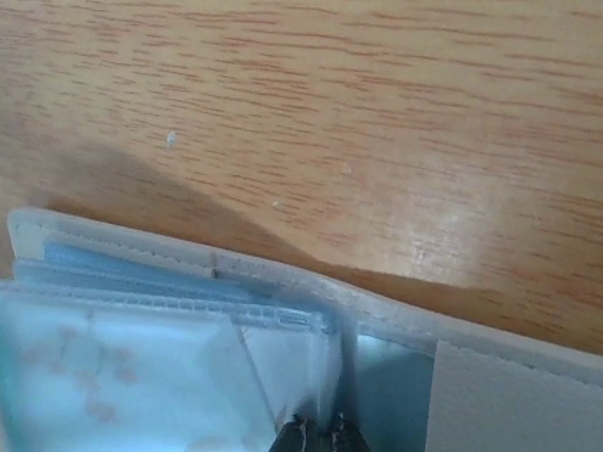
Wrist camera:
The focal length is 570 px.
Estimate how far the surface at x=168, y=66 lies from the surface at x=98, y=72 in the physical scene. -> Approx. 0.018 m
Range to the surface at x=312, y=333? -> Approx. 0.085 m
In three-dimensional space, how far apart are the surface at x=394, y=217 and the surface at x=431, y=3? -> Approx. 0.028 m
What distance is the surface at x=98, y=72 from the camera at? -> Approx. 0.105 m
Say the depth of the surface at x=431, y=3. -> Approx. 0.069 m
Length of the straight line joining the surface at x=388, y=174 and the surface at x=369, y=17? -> Approx. 0.020 m
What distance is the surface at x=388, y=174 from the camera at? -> Approx. 0.078 m
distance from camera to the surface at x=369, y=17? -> Approx. 0.073 m
